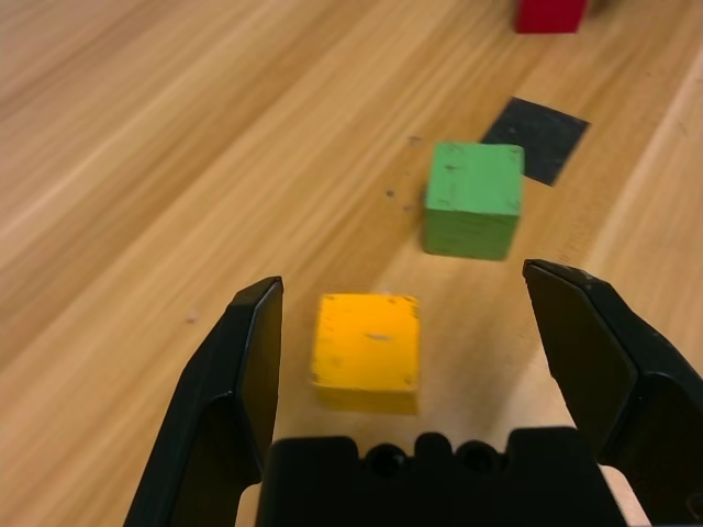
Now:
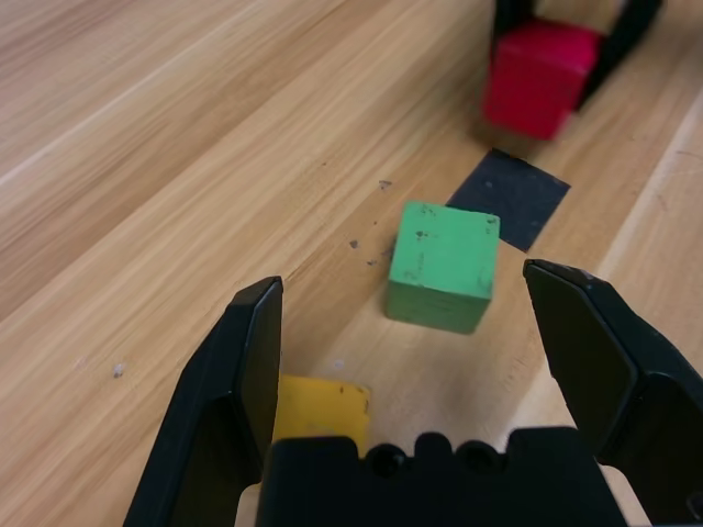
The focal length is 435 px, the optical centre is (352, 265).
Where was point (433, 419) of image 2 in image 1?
[476, 336]
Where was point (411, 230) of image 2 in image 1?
[441, 164]
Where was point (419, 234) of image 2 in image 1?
[449, 168]
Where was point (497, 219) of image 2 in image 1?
[521, 149]
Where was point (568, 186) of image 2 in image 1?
[588, 123]
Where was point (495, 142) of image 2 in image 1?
[515, 91]
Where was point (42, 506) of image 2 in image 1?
[141, 428]
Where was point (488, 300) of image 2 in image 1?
[518, 217]
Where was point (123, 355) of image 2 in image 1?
[194, 304]
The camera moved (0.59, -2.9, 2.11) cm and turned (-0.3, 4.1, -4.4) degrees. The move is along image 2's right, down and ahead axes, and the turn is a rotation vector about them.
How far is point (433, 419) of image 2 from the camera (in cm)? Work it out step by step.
Same point in image 1: (476, 336)
Lens distortion: small
Corrected for the turn = (476, 336) rotated by (0.3, -4.1, 4.4) degrees = (437, 340)
Disparity in y = 340 - 419 = -79 px
Pixels from centre = 340 - 265 = 75 px
Depth = (focal length · move down - pixels from centre · move ahead) / disparity = (435 · (-2.9) - 75 · 2.11) / (-79) = (-1261.5 - 158.25) / (-79) = -1419.75 / (-79) = 18.0 cm
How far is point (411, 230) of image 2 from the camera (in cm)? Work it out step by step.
Same point in image 1: (441, 164)
Lens distortion: small
Corrected for the turn = (441, 164) rotated by (0.3, -4.1, 4.4) degrees = (417, 169)
Disparity in y = 169 - 230 = -61 px
Pixels from centre = 169 - 265 = -96 px
Depth = (focal length · move down - pixels from centre · move ahead) / disparity = (435 · (-2.9) - (-96) · 2.11) / (-61) = (-1261.5 - (-202.56)) / (-61) = -1058.94 / (-61) = 17.4 cm
